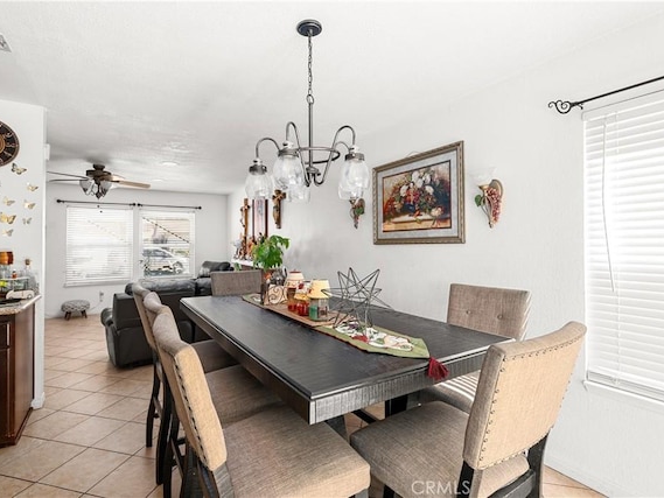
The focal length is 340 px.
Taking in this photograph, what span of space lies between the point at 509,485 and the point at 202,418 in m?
1.01

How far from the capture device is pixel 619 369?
1.82 meters

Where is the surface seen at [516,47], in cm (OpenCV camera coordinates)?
(99, -109, 189)

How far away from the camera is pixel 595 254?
1.88 metres

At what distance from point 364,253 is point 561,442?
203 cm

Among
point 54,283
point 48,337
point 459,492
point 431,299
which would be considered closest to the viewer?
point 459,492

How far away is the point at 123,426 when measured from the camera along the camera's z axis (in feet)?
7.78

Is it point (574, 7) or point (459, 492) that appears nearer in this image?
point (459, 492)

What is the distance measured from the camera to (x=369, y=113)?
2843 mm

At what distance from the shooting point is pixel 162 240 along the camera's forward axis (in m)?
6.75

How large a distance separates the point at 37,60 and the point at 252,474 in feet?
8.03

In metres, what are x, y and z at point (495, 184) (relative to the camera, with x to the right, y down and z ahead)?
(1.05, -0.42, 2.28)

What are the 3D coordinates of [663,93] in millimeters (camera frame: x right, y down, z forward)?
(1525, -716, 1648)

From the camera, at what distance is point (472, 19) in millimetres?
1642

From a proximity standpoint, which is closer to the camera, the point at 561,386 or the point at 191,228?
the point at 561,386

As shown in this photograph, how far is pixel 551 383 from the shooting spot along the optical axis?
1061mm

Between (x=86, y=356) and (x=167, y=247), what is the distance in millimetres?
3272

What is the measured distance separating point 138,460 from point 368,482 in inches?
63.7

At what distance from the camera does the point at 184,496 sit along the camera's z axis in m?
1.24

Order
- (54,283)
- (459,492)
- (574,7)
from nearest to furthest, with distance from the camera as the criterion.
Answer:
(459,492), (574,7), (54,283)

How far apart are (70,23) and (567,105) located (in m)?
2.59

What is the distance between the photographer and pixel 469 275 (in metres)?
2.48
